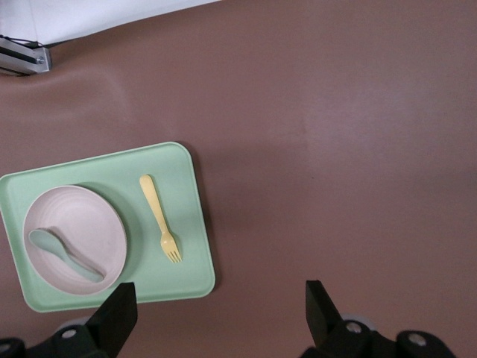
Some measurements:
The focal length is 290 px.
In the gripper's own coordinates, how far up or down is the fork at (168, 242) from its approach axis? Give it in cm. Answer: 8.2 down
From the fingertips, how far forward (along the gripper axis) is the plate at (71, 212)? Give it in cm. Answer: 34.3
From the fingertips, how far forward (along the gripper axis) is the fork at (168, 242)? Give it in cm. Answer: 31.5
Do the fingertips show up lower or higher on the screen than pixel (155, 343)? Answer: Higher.
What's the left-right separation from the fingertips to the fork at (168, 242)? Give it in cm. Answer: 10.8 to the left
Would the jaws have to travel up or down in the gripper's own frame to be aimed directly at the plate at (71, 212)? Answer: down
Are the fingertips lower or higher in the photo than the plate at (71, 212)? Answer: Lower.
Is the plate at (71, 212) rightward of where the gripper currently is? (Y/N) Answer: N.
